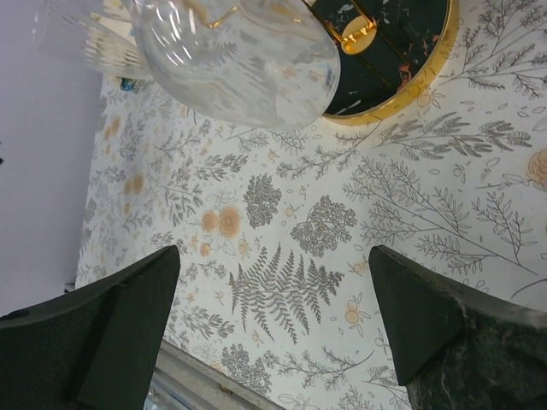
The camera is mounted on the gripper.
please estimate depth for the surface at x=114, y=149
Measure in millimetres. 679 millimetres.
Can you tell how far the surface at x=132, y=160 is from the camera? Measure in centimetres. 61.9 centimetres.
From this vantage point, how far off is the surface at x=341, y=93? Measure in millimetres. 303 millimetres.
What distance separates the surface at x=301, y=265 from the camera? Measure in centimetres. 33.8 centimetres.
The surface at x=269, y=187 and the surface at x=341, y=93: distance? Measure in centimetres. 12.9 centimetres.
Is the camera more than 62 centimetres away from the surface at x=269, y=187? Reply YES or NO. NO.
